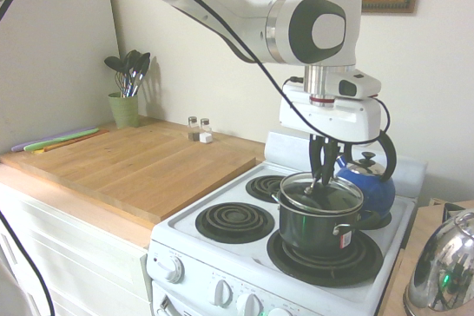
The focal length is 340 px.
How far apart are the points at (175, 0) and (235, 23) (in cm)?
16.2
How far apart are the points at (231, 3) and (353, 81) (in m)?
0.219
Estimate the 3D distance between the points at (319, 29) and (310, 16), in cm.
2.2
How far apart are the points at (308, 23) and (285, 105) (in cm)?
21.4
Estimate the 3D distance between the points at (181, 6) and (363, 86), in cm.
28.5
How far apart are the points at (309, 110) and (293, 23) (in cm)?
19.3
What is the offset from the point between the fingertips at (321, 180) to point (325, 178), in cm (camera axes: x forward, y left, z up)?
-1.5, -0.4, 0.3
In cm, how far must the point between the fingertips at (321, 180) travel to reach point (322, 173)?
2.5
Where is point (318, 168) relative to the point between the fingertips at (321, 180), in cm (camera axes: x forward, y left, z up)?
-1.5, 1.0, 2.1
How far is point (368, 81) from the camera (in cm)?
54.3
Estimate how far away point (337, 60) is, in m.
0.541
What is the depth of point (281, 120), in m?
0.682
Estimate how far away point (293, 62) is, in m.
0.501
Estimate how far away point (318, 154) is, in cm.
65.1
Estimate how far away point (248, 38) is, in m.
0.523
